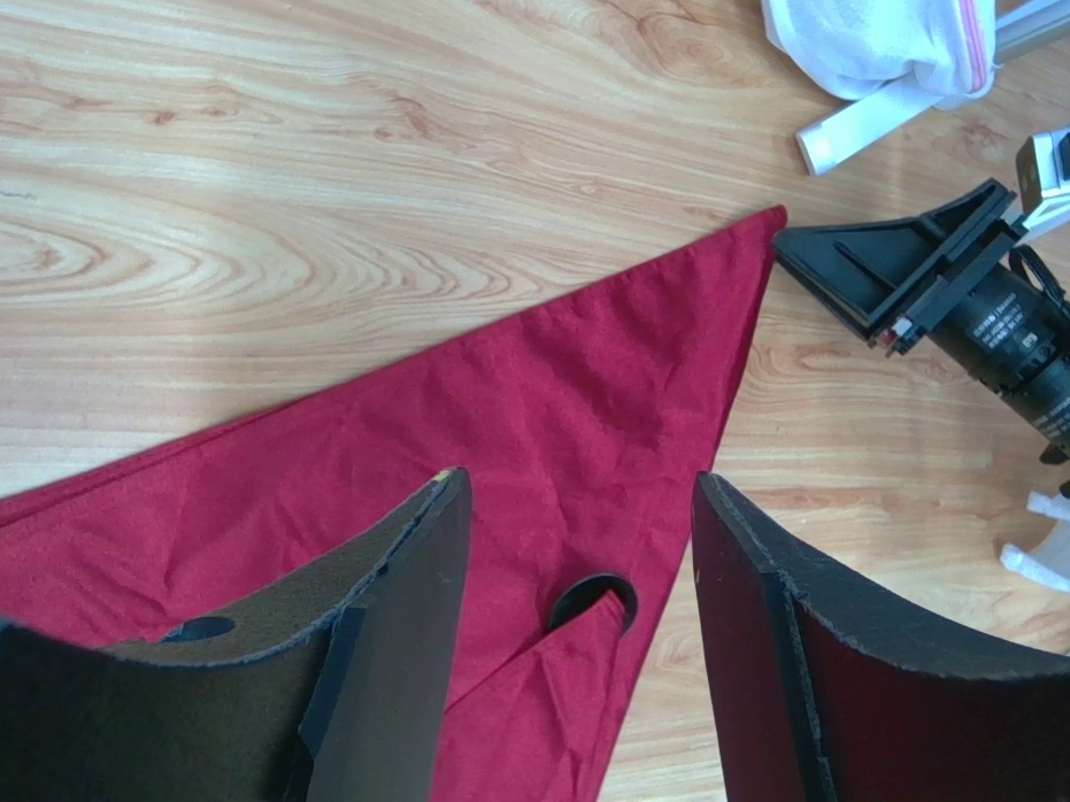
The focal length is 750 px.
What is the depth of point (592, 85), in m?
0.43
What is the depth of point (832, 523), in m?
0.50
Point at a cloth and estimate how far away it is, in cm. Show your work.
Pixel: (867, 28)
Endpoints: (769, 37), (994, 37)
Size in the image = 994 - 769 = 225 px
True size ≈ 13.2 cm
Distance = focal length · true size / size in the image = 750 · 13.2 / 225 = 44.0 cm
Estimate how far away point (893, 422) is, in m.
0.54
